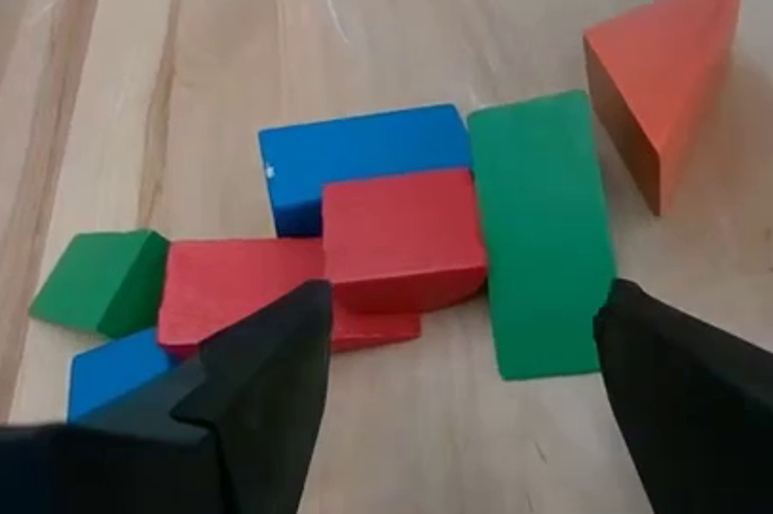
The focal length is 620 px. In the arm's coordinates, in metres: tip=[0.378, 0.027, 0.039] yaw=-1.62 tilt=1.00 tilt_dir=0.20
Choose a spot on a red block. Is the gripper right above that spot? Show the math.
Red block: pixel (399, 220)
Going straight down, the gripper lands at: (522, 373)
Error right in the image: about -0.023 m
Error up in the image: about 0.033 m
Image right, in the arm's axes = (cos(yaw), sin(yaw)) = (cos(-1.62), sin(-1.62)) = (-0.049, -0.999)
Image up, in the arm's axes = (-sin(yaw), cos(yaw)) = (0.999, -0.049)
Move = error right * image right + error up * image up = -0.023 * (-0.049, -0.999) + 0.033 * (0.999, -0.049) = (0.034, 0.021) m
New position = tip + move = (0.378, 0.027) + (0.034, 0.021) = (0.412, 0.048) m
Length of the move = sqrt(0.034^2 + 0.021^2) = 0.040 m
Lined up (within 0.02 m)? 0.040 >= 0.02, so no
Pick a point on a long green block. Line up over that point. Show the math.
Long green block: pixel (544, 209)
Going straight down, the gripper lands at: (522, 373)
Error right in the image: about 0.011 m
Error up in the image: about 0.033 m
Image right, in the arm's axes = (cos(yaw), sin(yaw)) = (cos(-1.62), sin(-1.62)) = (-0.049, -0.999)
Image up, in the arm's axes = (-sin(yaw), cos(yaw)) = (0.999, -0.049)
Move = error right * image right + error up * image up = 0.011 * (-0.049, -0.999) + 0.033 * (0.999, -0.049) = (0.032, -0.013) m
New position = tip + move = (0.378, 0.027) + (0.032, -0.013) = (0.410, 0.014) m
Length of the move = sqrt(0.032^2 + (-0.013)^2) = 0.035 m
Lined up already (within 0.02 m)? 0.035 >= 0.02, so no
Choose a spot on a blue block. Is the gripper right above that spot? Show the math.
Blue block: pixel (126, 363)
Going straight down, the gripper lands at: (522, 373)
Error right in the image: about -0.095 m
Error up in the image: about 0.005 m
Image right, in the arm's axes = (cos(yaw), sin(yaw)) = (cos(-1.62), sin(-1.62)) = (-0.049, -0.999)
Image up, in the arm's axes = (-sin(yaw), cos(yaw)) = (0.999, -0.049)
Move = error right * image right + error up * image up = -0.095 * (-0.049, -0.999) + 0.005 * (0.999, -0.049) = (0.010, 0.095) m
New position = tip + move = (0.378, 0.027) + (0.010, 0.095) = (0.388, 0.122) m
Length of the move = sqrt(0.010^2 + 0.095^2) = 0.096 m
Lined up (within 0.02 m)? 0.096 >= 0.02, so no
